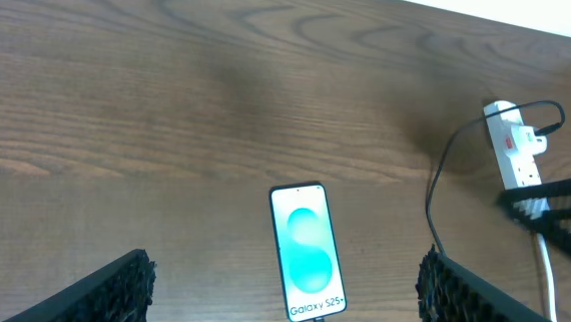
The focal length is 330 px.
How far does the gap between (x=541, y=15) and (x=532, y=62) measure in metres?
0.102

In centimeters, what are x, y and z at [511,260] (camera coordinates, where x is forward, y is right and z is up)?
(49.9, 35.0, -15.4)

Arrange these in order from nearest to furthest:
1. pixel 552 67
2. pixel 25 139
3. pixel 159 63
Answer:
pixel 25 139
pixel 159 63
pixel 552 67

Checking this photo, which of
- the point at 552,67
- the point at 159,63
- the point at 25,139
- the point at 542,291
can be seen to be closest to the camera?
the point at 25,139

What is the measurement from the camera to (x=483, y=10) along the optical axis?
2.107ft

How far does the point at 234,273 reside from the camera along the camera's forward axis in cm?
37.8

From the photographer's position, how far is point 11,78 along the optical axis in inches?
14.46

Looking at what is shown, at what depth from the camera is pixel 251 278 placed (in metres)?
0.382

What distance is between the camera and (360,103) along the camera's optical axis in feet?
1.641

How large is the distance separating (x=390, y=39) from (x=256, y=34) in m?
0.240

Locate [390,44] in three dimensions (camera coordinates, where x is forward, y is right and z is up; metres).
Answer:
(0.558, 0.182, 0.202)

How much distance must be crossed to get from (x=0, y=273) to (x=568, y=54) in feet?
3.469

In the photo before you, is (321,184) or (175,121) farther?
(321,184)

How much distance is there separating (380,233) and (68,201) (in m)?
0.379

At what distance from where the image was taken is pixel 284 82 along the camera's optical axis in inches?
18.56

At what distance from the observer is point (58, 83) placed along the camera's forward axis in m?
0.380

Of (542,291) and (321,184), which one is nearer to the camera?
(321,184)

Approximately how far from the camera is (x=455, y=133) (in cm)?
54.1

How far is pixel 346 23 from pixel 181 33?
10.59 inches

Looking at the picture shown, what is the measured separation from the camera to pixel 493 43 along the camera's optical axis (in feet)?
2.116

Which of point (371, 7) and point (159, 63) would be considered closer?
point (159, 63)

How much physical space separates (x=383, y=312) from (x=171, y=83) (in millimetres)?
400

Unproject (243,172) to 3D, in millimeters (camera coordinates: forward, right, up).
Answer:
(416, -53, -14)
